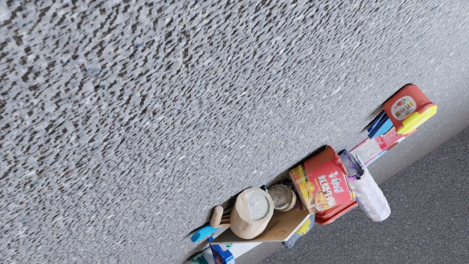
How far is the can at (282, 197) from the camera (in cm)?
114.0
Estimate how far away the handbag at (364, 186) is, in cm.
125.8
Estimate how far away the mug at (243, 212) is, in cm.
99.1
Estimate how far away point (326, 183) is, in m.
1.007
